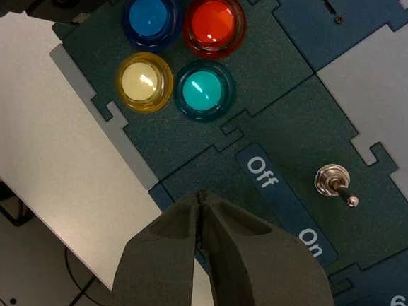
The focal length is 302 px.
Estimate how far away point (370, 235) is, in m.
0.152
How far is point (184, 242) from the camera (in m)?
0.084
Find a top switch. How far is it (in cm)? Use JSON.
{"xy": [333, 185], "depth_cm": 14.9}
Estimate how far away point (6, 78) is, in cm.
27.9
